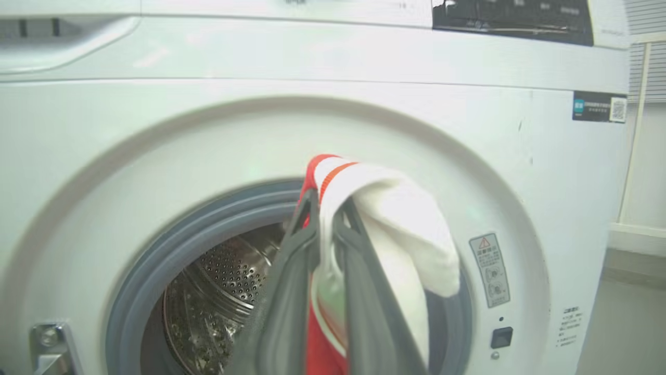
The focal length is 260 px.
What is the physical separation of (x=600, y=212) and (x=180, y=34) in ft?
1.272

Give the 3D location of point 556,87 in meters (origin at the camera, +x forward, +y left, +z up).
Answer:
(0.211, -0.192, 0.079)

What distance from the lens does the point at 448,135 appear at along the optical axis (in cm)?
20.1

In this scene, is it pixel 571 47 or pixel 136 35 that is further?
pixel 571 47

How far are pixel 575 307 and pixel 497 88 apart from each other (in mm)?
243

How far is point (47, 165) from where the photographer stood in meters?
0.162

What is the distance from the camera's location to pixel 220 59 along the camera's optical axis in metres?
0.170

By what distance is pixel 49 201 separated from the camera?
16.7cm

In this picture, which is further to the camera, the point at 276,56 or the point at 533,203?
the point at 533,203

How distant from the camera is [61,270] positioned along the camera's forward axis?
190 mm

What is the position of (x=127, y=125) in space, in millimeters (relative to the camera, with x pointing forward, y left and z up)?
(166, 134, 36)

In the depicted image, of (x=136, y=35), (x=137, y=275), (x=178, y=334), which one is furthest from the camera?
(x=178, y=334)

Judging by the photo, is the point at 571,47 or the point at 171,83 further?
the point at 571,47

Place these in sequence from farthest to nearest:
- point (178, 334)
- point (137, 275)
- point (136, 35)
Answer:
1. point (178, 334)
2. point (137, 275)
3. point (136, 35)

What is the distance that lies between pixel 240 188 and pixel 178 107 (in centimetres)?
7.0

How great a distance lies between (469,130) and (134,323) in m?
0.313

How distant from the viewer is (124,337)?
0.205 meters

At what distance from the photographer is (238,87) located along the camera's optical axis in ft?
0.567

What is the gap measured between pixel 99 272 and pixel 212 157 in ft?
0.426

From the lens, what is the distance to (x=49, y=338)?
19.2 centimetres

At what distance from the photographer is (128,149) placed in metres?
0.174

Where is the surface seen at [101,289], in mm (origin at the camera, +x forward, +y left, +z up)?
(198, 183, -87)

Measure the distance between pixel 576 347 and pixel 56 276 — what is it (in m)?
0.501
